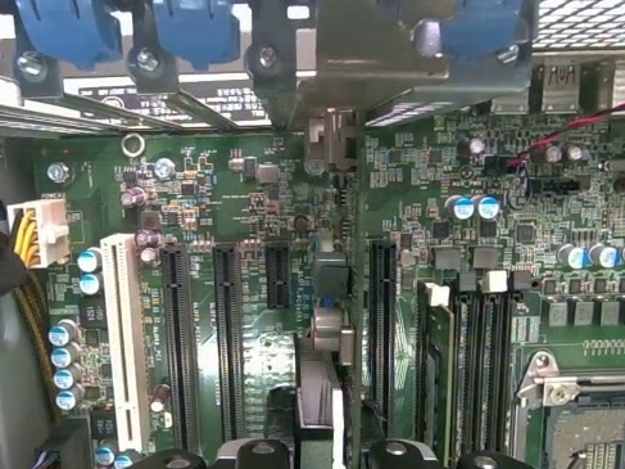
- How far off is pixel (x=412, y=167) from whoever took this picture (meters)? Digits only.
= 0.199
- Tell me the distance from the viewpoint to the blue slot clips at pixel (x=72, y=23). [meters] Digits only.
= 0.072
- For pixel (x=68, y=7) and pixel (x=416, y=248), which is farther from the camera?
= pixel (x=416, y=248)
